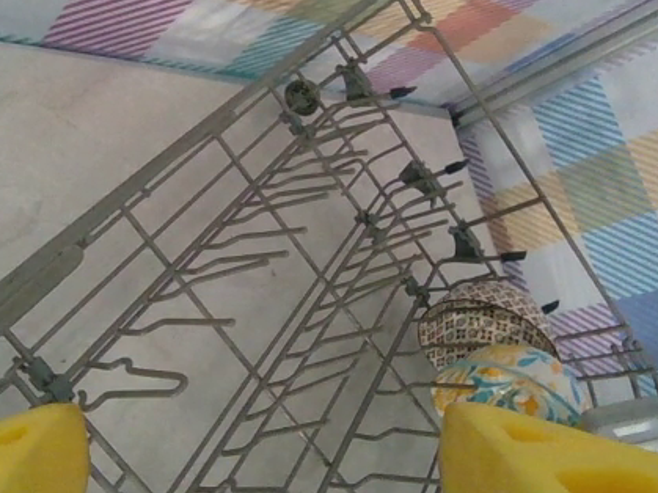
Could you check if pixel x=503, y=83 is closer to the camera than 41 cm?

no

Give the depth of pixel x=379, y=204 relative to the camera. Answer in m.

Close to 0.642 m.

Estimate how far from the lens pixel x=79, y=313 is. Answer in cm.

The camera is 38.5 cm from pixel x=79, y=313.

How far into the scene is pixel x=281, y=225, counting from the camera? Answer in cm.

52.9 cm from the camera.

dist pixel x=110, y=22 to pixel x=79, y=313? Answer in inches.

My estimate is 8.7 in.

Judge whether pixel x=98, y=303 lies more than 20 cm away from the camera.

yes

